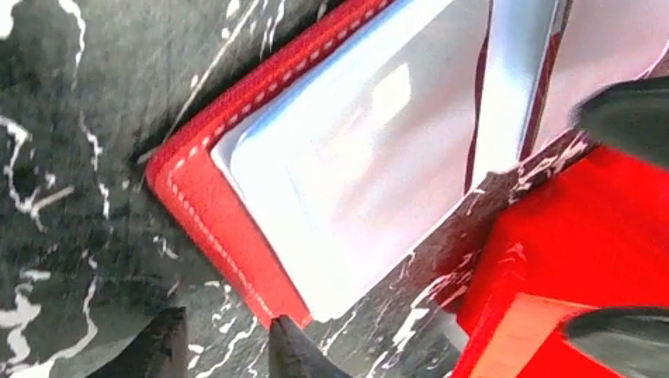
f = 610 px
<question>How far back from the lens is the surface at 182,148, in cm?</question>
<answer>About 10.1 centimetres from the camera.</answer>
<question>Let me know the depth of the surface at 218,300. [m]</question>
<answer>Estimated at 0.154 metres.</answer>
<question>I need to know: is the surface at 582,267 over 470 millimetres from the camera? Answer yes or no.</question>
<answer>No.</answer>
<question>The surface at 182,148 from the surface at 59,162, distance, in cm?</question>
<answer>roughly 2.0 centimetres</answer>
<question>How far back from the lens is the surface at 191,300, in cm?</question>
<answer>Somewhere near 14.5 centimetres.</answer>
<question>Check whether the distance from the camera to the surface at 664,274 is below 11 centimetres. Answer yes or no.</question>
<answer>No.</answer>
